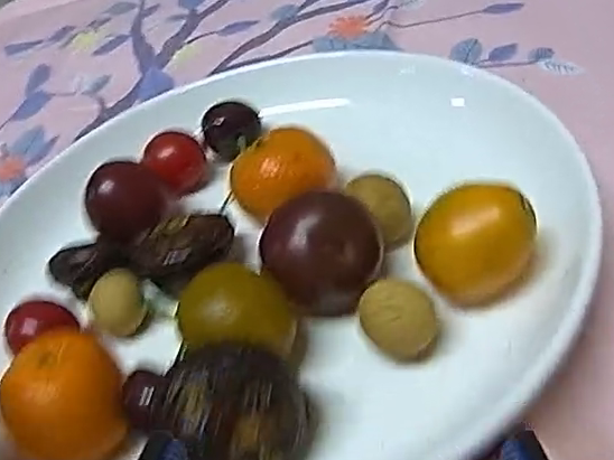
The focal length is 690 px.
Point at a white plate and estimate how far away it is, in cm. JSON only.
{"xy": [431, 123], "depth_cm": 29.4}
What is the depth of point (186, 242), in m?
0.250
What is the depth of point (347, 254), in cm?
22.1
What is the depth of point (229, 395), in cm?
17.6
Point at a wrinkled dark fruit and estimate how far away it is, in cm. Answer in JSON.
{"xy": [239, 411], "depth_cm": 17.6}
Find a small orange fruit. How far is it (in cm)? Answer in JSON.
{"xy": [58, 391], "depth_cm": 19.3}
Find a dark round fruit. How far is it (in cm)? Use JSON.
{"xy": [127, 199], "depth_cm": 27.2}
